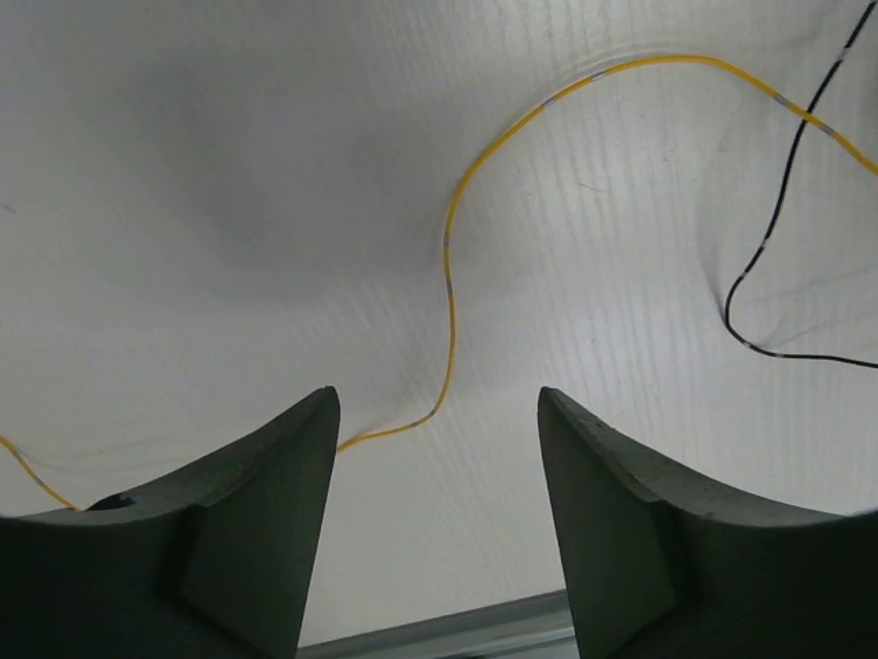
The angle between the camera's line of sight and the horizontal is 55°.
